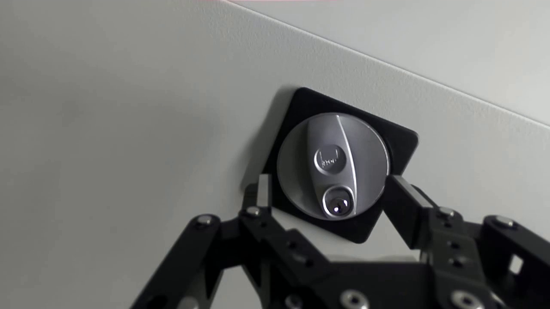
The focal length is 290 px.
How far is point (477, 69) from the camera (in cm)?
20.3
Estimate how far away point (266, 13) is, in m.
0.21
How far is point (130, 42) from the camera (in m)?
0.23
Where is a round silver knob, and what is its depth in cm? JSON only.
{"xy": [333, 167], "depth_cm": 21.1}
